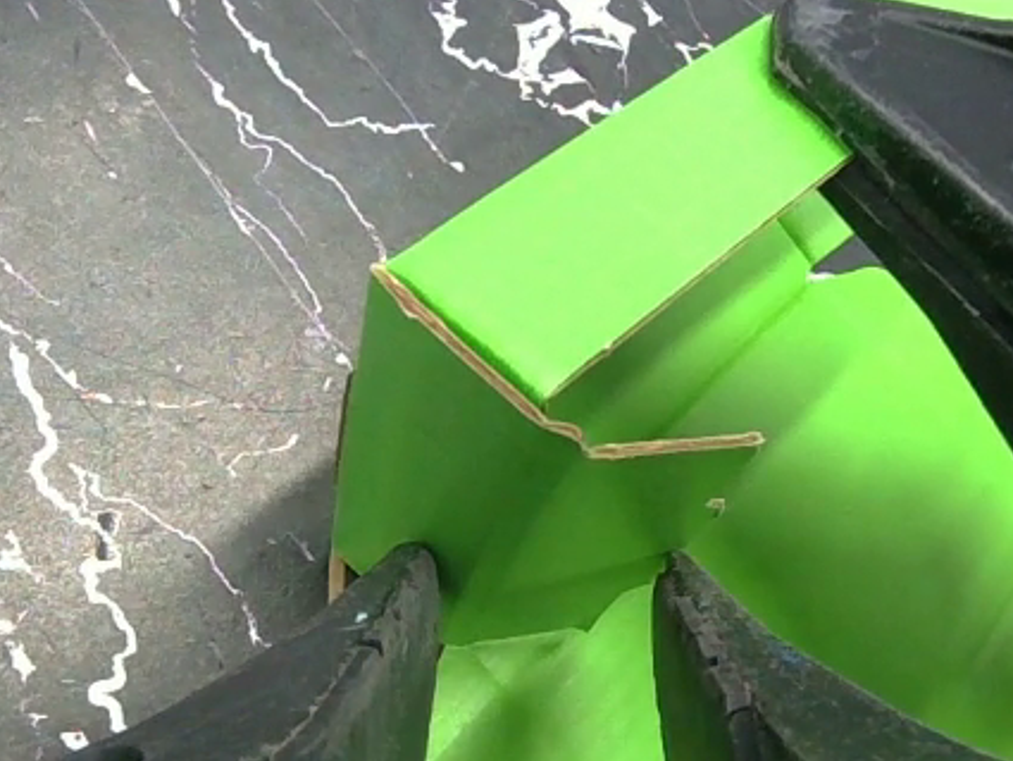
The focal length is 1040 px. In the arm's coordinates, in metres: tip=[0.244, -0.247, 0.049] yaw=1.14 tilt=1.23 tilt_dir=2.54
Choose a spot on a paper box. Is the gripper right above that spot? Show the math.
Paper box: at (797, 452)
Going straight down, the gripper lands at: (541, 574)
Error right in the image ≈ 0.063 m
Error up in the image ≈ 0.032 m
Image right, in the arm's axes = (cos(yaw), sin(yaw)) = (cos(1.14), sin(1.14)) = (0.418, 0.909)
Image up, in the arm's axes = (-sin(yaw), cos(yaw)) = (-0.909, 0.418)
Move = error right · image right + error up · image up = 0.063 · (0.418, 0.909) + 0.032 · (-0.909, 0.418) = (-0.003, 0.071) m
New position = tip + move = (0.244, -0.247) + (-0.003, 0.071) = (0.241, -0.176) m
Distance to move = √((-0.003)² + 0.071²) = 0.071 m
Lined up (within 0.02 m)? 0.071 ≥ 0.02, so no
